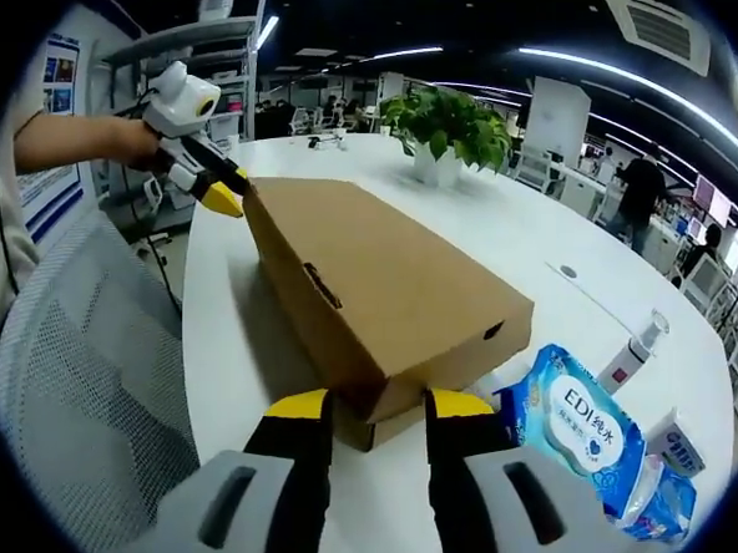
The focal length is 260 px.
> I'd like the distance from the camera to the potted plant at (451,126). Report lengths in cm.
around 56.0 centimeters
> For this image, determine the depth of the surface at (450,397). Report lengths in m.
around 0.093 meters
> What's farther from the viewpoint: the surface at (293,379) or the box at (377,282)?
the surface at (293,379)
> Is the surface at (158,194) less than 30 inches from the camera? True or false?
false
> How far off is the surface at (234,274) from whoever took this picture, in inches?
around 12.8 inches
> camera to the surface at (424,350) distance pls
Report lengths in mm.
around 103 millimeters
